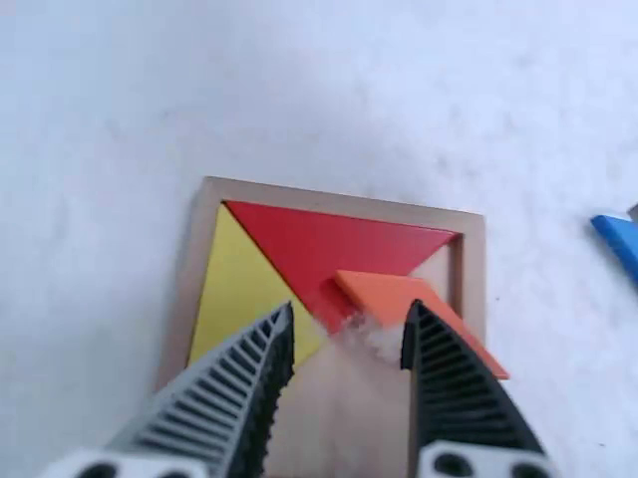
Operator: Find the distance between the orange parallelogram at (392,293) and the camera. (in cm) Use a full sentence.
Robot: From where the picture was taken, the orange parallelogram at (392,293) is about 17.5 cm away.
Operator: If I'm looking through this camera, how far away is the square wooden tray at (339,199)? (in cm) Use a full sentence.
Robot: The distance from the camera to the square wooden tray at (339,199) is 19.2 cm.
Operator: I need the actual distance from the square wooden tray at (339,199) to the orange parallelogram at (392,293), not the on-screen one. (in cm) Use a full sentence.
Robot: The segment joining the square wooden tray at (339,199) and the orange parallelogram at (392,293) has a length of 4.6 cm.
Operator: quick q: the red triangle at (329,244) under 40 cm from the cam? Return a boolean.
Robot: true
